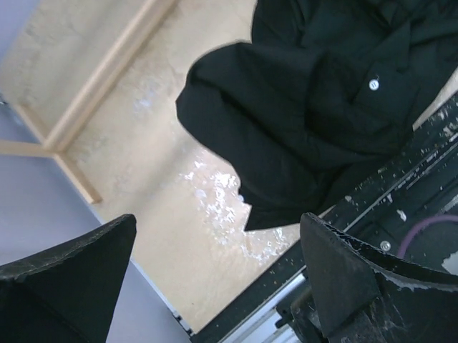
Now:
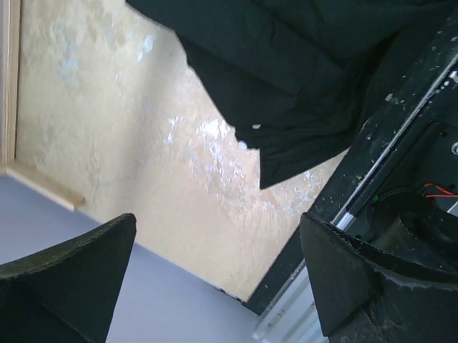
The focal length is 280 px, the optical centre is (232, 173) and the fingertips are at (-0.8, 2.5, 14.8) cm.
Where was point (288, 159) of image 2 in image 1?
[270, 217]
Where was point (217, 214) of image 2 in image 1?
[203, 245]
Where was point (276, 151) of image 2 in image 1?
[263, 210]
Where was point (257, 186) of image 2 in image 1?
[241, 231]
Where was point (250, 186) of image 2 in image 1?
[236, 230]
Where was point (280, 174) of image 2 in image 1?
[262, 225]
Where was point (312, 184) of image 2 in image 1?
[281, 242]
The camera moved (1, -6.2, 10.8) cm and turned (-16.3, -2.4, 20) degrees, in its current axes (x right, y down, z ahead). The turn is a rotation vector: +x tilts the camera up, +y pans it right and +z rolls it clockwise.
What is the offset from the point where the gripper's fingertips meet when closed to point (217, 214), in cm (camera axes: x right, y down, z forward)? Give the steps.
In image 1: (203, 245)
Lens distortion: small
Without the rotation = (203, 245) rotated by (16.3, 2.4, -20) degrees = (227, 169)
Disparity in y = 169 − 214 = -45 px
Pixels from centre = 169 − 173 = -4 px
Depth = (focal length × move down − pixels from centre × move ahead) ÷ disparity = (280 × (-6.2) − (-4) × 10.8) ÷ (-45) = (-1736 − (-43.2)) ÷ (-45) = -1692.8 ÷ (-45) = 37.6 cm
Right of the camera = (x − centre x) × depth ÷ focal length = (217 − 232) × 37.6 ÷ 280 = -2.0 cm
Down from the camera = (y − centre y) × depth ÷ focal length = (214 − 173) × 37.6 ÷ 280 = 5.5 cm
From the fingertips = (right, down, depth) − fingertips = (-2.0, 5.5, 37.6) − (-0.8, 2.5, 14.8) = (-1.2, 3.0, 22.8) cm
Would closing now pinch that exact spot? no
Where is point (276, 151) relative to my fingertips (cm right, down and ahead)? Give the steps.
In image 1: (263, 210)
Lens distortion: small
Without the rotation = (263, 210) rotated by (16.3, 2.4, -20) degrees = (272, 116)
Disparity in y = 116 − 151 = -35 px
Pixels from centre = 116 − 173 = -57 px
Depth = (focal length × move down − pixels from centre × move ahead) ÷ disparity = (280 × (-6.2) − (-57) × 10.8) ÷ (-35) = (-1736 − (-615.6)) ÷ (-35) = -1120.4 ÷ (-35) = 32.0 cm
Right of the camera = (x − centre x) × depth ÷ focal length = (276 − 232) × 32.0 ÷ 280 = 5.0 cm
Down from the camera = (y − centre y) × depth ÷ focal length = (151 − 173) × 32.0 ÷ 280 = -2.5 cm
From the fingertips = (right, down, depth) − fingertips = (5.0, -2.5, 32.0) − (-0.8, 2.5, 14.8) = (5.8, -5.0, 17.2) cm
Would closing now pinch that exact spot? no
